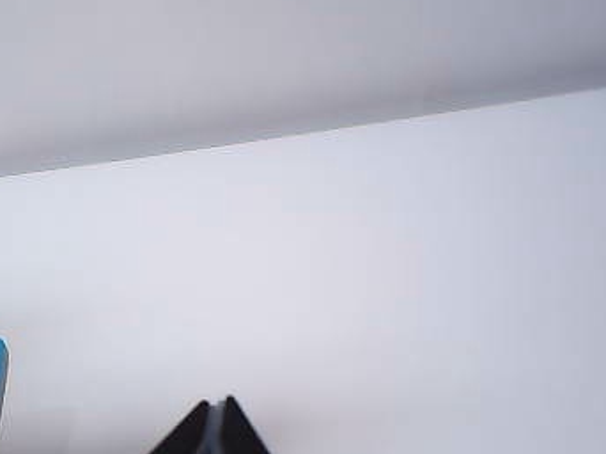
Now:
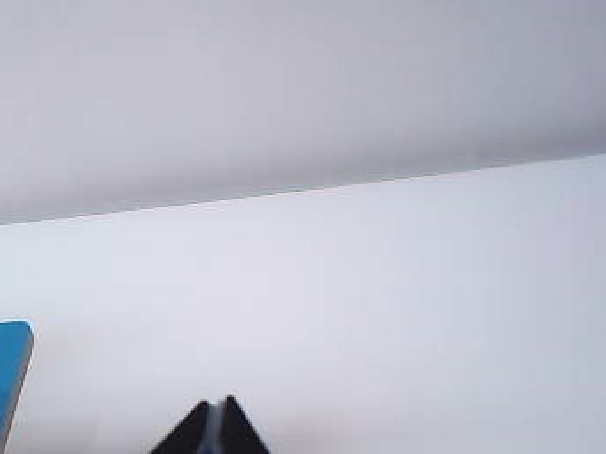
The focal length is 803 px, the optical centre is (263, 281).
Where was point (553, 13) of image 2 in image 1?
out of view
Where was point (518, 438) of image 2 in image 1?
[467, 421]
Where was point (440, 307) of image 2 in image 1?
[394, 280]
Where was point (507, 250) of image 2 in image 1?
[456, 214]
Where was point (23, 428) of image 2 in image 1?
[3, 423]
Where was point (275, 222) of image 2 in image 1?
[231, 183]
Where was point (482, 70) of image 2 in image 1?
[431, 18]
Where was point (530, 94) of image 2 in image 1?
[478, 42]
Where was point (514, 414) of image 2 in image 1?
[464, 395]
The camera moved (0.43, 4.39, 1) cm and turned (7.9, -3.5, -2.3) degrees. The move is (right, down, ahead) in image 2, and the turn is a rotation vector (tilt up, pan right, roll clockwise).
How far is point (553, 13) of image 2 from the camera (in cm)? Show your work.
In image 1: out of view, so can't triangulate
Depth by eye ≈ 49.2 cm
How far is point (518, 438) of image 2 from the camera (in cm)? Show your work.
In image 1: (467, 421)
Lens distortion: small
Corrected for the turn = (467, 421) rotated by (-7.9, 3.5, 2.3) degrees = (520, 552)
Parallax in y = 552 - 438 = 114 px
Pixels from centre = 552 - 281 = 271 px
Depth = (focal length * move down - pixels from centre * move ahead) / parallax = (803 * 4.39 - 271 * 1) / 114 = (3525.17 - 271) / 114 = 3254.17 / 114 = 28.5 cm
